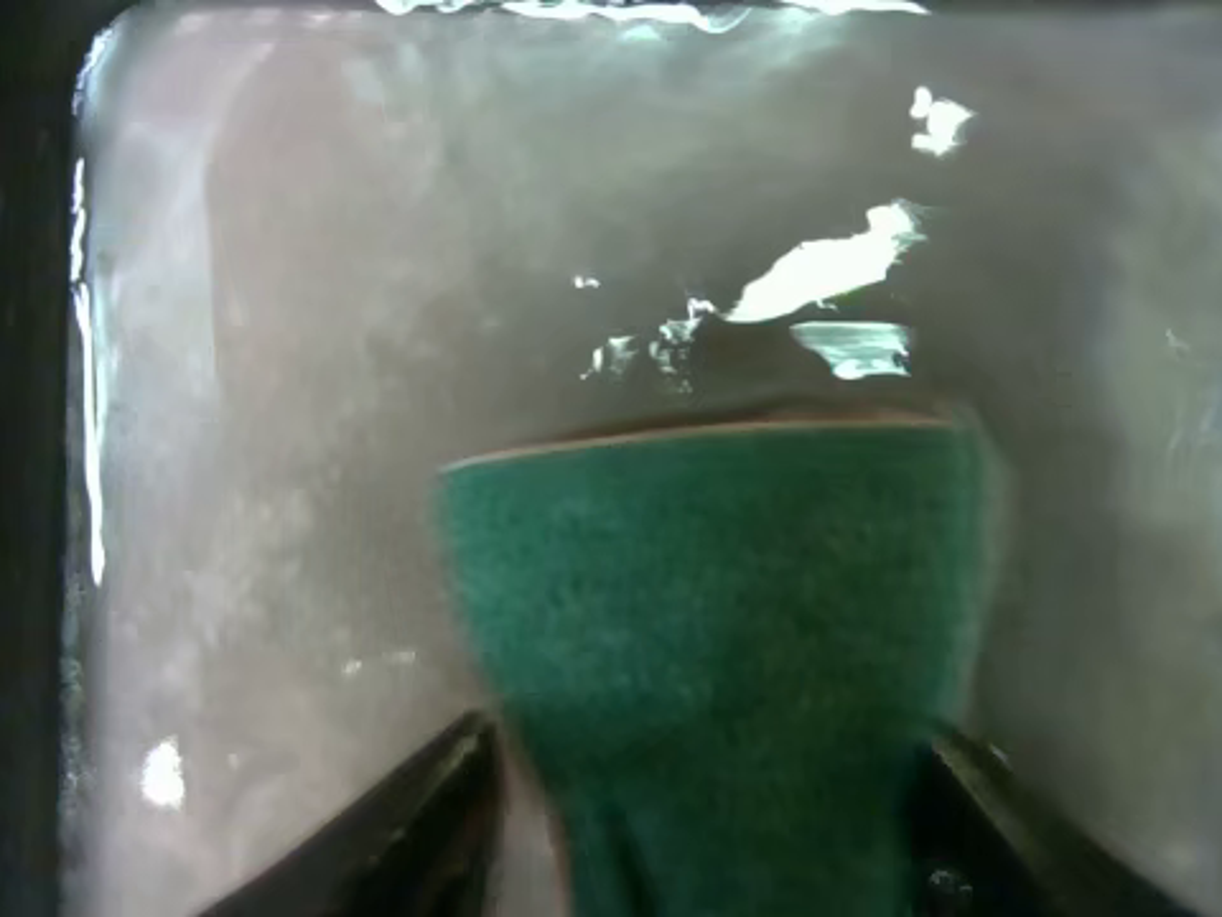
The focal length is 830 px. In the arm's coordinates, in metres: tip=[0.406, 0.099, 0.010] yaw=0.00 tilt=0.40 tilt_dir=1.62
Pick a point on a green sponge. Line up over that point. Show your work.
Green sponge: at (716, 574)
Where the gripper would land: (698, 758)
Error right in the picture ≈ 0.002 m
Error up in the picture ≈ 0.022 m
Picture right, in the arm's axes = (cos(yaw), sin(yaw)) = (cos(0.00), sin(0.00)) = (1.000, 0.000)
Picture up, in the arm's axes = (-sin(yaw), cos(yaw)) = (0.000, 1.000)
Move = error right × picture right + error up × picture up = 0.002 × (1.000, 0.000) + 0.022 × (0.000, 1.000) = (0.002, 0.022) m
New position = tip + move = (0.406, 0.099) + (0.002, 0.022) = (0.408, 0.121) m
Length of the move = √(0.002² + 0.022²) = 0.022 m
Lined up before moving (within 0.02 m)? 0.022 ≥ 0.02, so no
